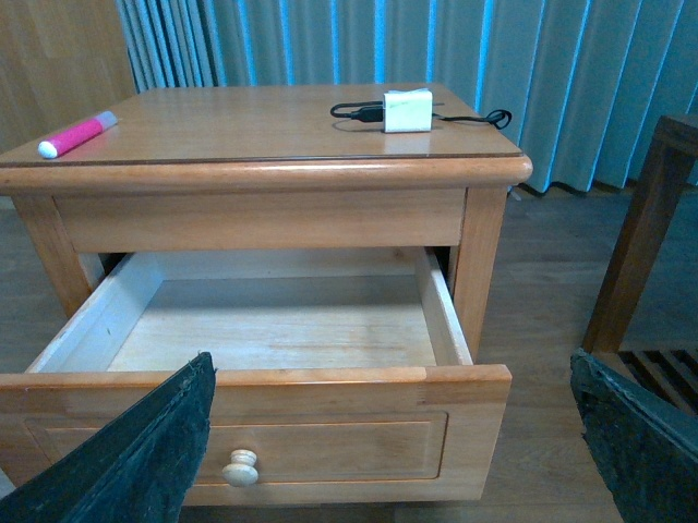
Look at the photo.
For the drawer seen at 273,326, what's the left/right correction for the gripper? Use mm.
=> Left: 96 mm.
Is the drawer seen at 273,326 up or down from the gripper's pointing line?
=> Down.
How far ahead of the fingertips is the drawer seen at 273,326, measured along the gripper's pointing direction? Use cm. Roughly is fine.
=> Around 31 cm.
